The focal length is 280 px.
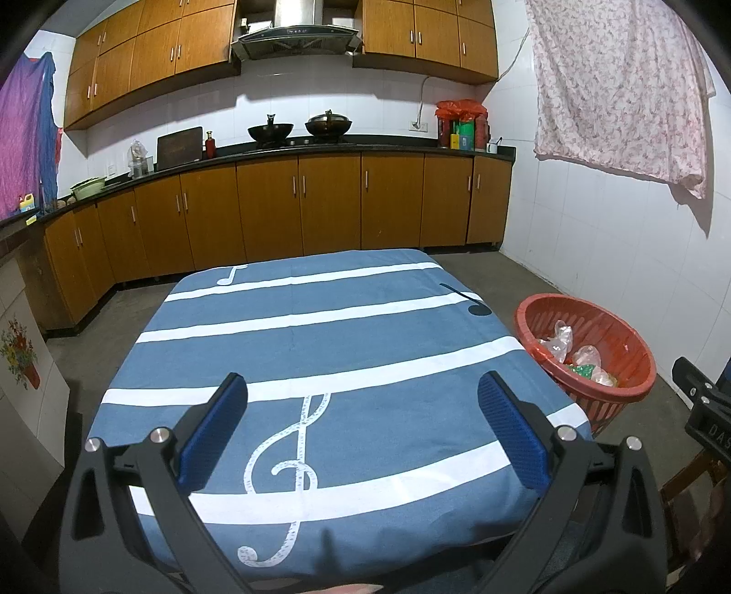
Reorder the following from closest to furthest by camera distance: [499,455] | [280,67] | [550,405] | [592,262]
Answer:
[499,455], [550,405], [592,262], [280,67]

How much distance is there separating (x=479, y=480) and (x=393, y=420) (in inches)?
3.77

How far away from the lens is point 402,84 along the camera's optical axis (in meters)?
1.749

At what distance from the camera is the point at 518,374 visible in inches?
10.69

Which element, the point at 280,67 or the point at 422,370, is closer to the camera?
the point at 422,370

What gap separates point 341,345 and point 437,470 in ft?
0.612

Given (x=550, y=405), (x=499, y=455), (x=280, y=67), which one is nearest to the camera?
(x=499, y=455)

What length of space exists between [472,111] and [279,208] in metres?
1.665

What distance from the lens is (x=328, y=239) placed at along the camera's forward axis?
1.729 metres

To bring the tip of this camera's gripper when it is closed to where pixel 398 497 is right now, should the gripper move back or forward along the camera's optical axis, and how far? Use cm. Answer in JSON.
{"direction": "forward", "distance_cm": 3.8}

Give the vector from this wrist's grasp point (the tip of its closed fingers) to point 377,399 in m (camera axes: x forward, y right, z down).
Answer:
(0.127, 0.013, 0.062)

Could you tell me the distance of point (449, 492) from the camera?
0.168 meters

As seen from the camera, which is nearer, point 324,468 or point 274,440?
point 324,468

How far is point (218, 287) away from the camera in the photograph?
18.57 inches

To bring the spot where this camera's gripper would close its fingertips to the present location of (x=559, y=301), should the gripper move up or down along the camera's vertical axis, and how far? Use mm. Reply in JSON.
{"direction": "up", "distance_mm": 29}

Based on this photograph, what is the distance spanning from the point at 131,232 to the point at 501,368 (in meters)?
2.073

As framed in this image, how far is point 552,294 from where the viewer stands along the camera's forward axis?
44.1 centimetres

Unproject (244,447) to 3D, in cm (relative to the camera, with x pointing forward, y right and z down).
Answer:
(20.2, -10.3, 12.8)

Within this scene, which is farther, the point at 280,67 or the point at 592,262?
the point at 280,67

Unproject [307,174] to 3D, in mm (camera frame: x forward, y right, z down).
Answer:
(1501, -332, -723)

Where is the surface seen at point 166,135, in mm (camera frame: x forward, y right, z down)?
(1490, -1531, -1261)

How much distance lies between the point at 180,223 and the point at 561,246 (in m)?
2.386

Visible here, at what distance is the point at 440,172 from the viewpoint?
5.403 ft

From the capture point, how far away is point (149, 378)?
0.259m

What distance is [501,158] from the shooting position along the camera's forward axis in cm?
166.2

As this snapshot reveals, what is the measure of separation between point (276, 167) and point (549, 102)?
1.760 meters

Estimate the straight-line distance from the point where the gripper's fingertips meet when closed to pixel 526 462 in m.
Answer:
0.084
